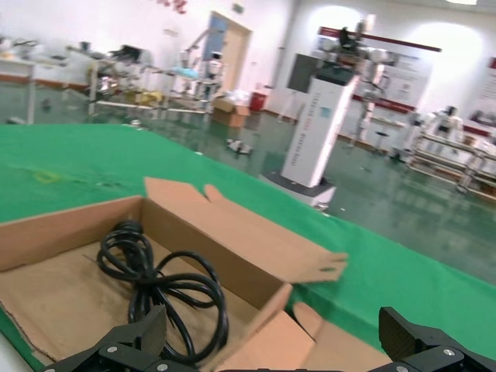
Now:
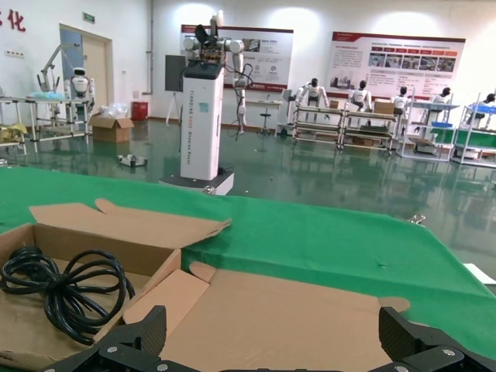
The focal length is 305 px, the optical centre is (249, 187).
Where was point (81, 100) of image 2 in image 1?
[211, 81]
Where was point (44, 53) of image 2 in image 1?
[193, 34]
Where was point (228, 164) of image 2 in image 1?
[329, 175]
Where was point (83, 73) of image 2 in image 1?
[219, 57]
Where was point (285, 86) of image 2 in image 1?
[413, 108]
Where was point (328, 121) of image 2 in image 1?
[454, 157]
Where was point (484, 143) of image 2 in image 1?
out of view
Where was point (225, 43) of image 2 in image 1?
[367, 49]
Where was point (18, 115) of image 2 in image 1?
[158, 84]
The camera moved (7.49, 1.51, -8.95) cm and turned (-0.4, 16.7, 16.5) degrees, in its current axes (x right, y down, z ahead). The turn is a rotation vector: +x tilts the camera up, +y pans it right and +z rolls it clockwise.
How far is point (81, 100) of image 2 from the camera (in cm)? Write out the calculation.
Match in image 1: (211, 81)
Lens distortion: small
With the camera's turn undone = (211, 81) rotated by (0.4, -16.7, -16.5) degrees = (82, 98)
Shift in y = 98 - 100 = -2 px, too small to triangulate
Depth ≈ 493.5 cm
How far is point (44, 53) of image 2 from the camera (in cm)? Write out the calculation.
Match in image 1: (193, 34)
Lens distortion: small
With the camera's turn undone = (193, 34) rotated by (0.4, -16.7, -16.5) degrees = (44, 50)
Shift in y = 50 - 53 = -3 px, too small to triangulate
Depth ≈ 489.9 cm
